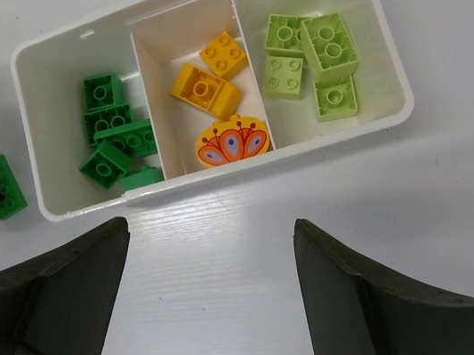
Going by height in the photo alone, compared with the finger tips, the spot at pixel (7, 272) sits lower.
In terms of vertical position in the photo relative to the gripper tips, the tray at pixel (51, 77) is further up.
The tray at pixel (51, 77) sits 24 cm from the gripper's fingertips.
